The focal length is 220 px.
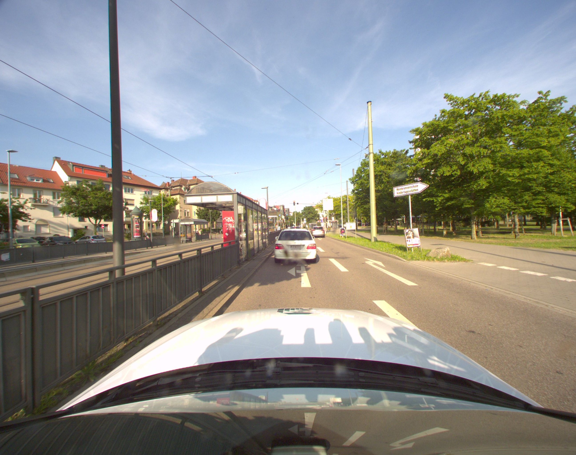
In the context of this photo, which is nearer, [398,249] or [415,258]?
[415,258]

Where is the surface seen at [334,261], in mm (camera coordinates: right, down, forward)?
(1863, 1529, 9544)

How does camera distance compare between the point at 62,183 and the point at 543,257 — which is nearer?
the point at 543,257

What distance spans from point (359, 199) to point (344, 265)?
1039 inches

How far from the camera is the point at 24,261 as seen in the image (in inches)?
432

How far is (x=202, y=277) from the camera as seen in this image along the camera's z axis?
4.63 m

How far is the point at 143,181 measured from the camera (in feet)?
182

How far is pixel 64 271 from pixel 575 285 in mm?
17569

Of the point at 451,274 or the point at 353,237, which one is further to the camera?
the point at 353,237

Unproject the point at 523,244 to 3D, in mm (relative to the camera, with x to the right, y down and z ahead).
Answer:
(11488, 914, 10714)

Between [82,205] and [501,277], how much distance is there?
48428 millimetres

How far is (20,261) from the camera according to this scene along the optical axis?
10851mm

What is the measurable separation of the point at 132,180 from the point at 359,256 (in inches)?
2406

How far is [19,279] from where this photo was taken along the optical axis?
27.3 ft

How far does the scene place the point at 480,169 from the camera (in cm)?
1182

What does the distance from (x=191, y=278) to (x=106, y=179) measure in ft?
194

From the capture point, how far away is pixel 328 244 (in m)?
17.9

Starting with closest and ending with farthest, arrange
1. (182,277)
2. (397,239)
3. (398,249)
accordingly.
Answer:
(182,277)
(398,249)
(397,239)

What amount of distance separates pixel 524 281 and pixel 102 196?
167ft

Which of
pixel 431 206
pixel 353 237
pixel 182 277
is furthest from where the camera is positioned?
pixel 353 237

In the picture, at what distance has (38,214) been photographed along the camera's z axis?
3791 centimetres

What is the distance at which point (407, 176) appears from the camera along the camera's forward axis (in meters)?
16.7

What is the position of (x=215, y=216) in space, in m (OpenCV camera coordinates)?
(-21.60, -2.69, 60.35)
